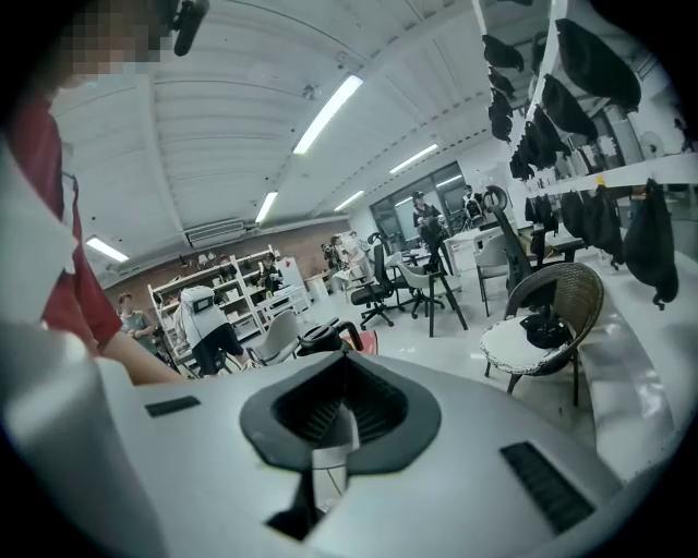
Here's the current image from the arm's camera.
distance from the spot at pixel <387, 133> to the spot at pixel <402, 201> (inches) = 81.8
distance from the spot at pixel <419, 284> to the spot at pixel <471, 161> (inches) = 162.6
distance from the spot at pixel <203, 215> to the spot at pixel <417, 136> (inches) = 182.6
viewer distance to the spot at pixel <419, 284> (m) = 1.428
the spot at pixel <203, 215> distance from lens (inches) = 104.6
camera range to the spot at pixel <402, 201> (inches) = 169.7
